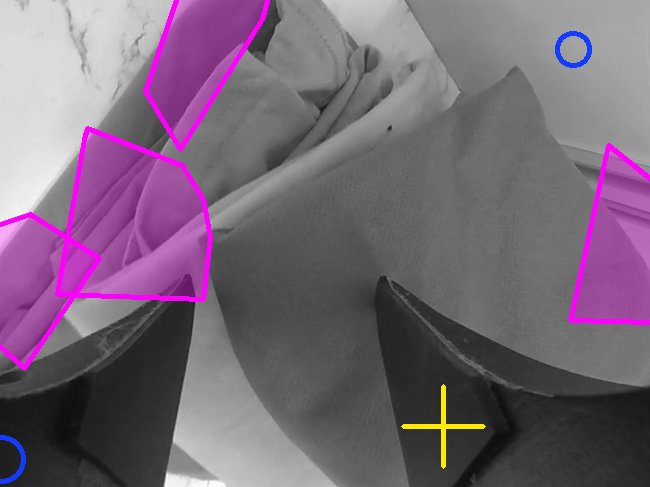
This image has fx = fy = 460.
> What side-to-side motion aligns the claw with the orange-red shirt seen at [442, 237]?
62 mm right
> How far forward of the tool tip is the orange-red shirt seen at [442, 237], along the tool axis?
30 mm
